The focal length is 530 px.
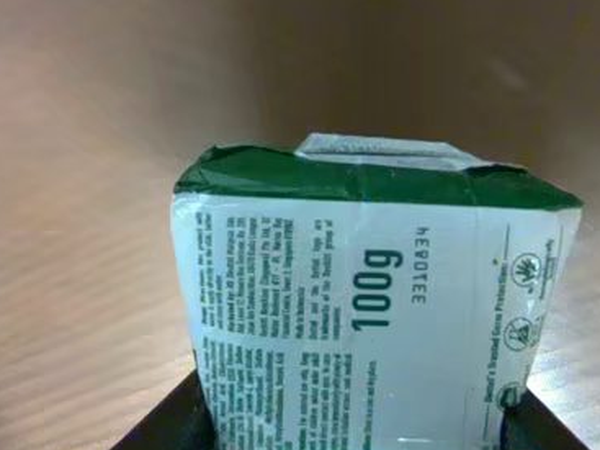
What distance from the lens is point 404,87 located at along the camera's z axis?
115mm

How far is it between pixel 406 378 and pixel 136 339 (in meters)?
0.101

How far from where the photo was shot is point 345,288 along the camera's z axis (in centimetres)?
6.9

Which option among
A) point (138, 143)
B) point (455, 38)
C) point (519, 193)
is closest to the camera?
point (519, 193)

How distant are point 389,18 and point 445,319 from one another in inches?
2.78

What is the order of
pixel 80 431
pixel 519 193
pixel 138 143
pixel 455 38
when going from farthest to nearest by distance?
pixel 80 431 → pixel 138 143 → pixel 455 38 → pixel 519 193

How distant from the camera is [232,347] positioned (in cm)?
7.3

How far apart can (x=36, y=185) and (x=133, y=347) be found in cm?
5.0

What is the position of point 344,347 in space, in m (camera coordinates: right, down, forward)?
(0.006, 0.016, 0.071)

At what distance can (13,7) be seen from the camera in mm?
126

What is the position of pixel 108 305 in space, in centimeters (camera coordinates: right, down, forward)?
(-5.1, 2.2, 15.0)

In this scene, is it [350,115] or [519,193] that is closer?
[519,193]

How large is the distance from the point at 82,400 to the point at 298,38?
12.1cm

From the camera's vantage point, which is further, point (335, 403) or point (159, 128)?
point (159, 128)

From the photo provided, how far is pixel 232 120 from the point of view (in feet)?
0.411

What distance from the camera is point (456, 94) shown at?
0.113m

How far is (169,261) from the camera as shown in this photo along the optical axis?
0.141 meters

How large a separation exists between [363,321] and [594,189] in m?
0.077

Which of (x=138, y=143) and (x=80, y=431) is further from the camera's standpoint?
(x=80, y=431)

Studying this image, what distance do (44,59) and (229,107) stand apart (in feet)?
0.148

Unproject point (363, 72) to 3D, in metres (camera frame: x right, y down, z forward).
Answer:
(0.014, -0.034, 0.116)

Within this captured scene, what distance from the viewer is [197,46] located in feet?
0.397

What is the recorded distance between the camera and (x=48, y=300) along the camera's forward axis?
0.153 m
